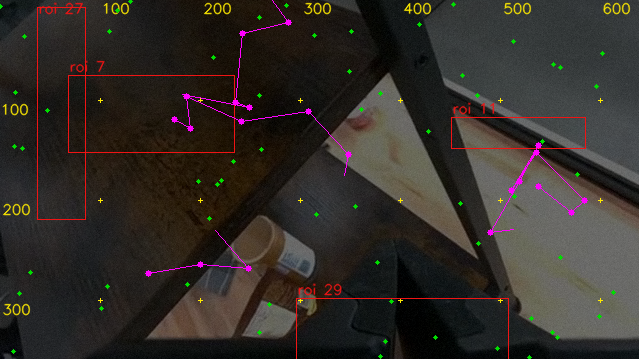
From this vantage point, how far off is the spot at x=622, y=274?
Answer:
18.3 in
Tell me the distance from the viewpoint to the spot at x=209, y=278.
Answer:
29.2 in
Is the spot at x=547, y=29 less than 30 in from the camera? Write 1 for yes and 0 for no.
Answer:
0
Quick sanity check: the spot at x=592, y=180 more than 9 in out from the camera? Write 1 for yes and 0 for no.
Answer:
1
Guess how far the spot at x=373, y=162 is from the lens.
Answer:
28.4 in
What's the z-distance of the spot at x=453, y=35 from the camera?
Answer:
73.7 in
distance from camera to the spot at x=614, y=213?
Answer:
19.7 in
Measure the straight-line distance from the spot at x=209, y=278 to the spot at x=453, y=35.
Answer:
64.8 in
